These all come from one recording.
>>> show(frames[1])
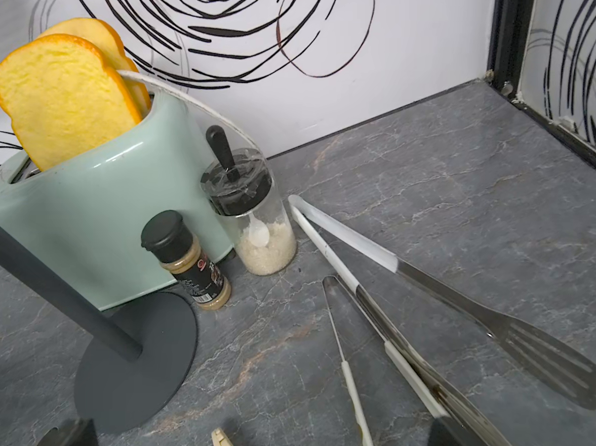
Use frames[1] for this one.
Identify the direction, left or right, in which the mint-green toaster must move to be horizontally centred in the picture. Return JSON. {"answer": "right"}
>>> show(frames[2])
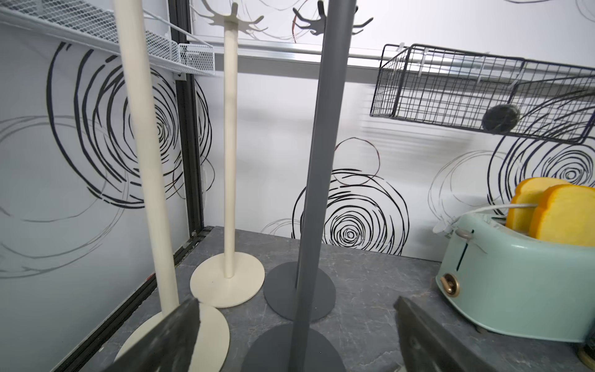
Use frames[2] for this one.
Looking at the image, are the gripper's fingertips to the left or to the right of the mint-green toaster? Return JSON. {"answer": "left"}
